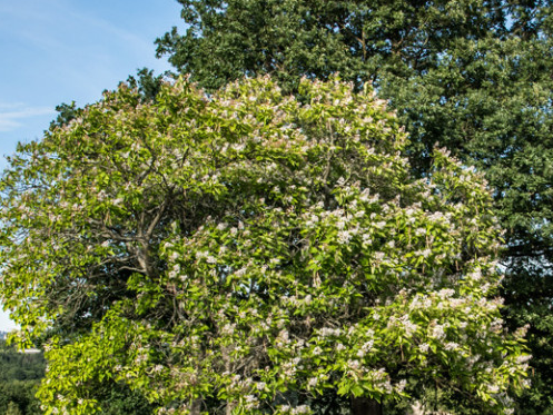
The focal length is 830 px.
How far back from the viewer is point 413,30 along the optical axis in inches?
1056

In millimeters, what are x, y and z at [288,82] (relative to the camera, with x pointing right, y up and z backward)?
(390, 3709, -25506)

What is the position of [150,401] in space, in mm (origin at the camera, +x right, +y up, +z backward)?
(-2787, -4290, -18313)

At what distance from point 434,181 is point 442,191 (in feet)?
6.17

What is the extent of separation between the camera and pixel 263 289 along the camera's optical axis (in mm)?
19532

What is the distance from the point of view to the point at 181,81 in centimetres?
1982

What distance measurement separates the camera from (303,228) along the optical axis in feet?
60.5

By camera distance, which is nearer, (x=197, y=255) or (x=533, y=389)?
(x=197, y=255)

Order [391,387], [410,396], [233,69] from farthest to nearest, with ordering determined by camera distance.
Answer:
[233,69] > [410,396] > [391,387]

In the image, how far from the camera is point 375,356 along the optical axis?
17.8 meters

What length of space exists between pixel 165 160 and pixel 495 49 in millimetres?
11837

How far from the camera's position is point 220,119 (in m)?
19.2

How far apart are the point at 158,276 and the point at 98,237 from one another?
5.50 feet

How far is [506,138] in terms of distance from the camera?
2379 centimetres

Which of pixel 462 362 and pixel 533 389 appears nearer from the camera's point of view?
pixel 462 362

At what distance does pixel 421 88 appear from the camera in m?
23.8

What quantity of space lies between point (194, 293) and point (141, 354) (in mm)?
1757

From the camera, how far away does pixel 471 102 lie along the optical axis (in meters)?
24.0

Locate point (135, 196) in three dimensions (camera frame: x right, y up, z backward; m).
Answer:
(-3.15, 0.23, -19.00)

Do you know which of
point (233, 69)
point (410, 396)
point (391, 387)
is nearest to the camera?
point (391, 387)

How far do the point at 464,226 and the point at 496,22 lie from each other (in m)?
10.4

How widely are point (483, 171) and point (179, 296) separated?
30.0ft
